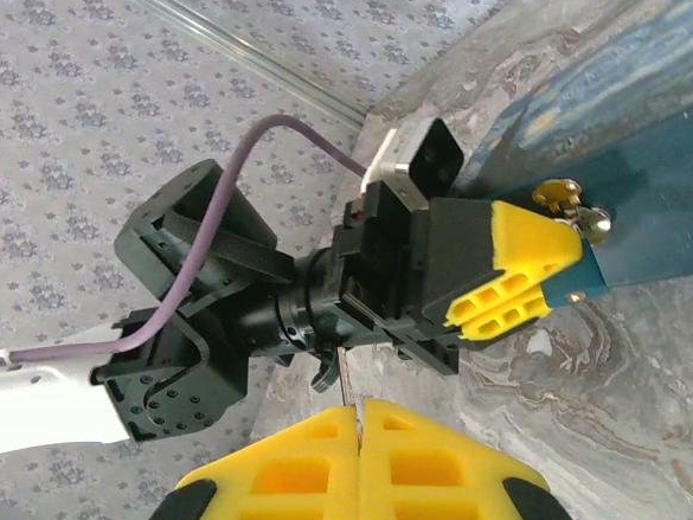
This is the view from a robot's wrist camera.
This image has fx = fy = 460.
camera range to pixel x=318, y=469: 0.072 m.
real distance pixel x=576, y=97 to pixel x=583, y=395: 0.167 m.
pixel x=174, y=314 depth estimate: 0.254 m.
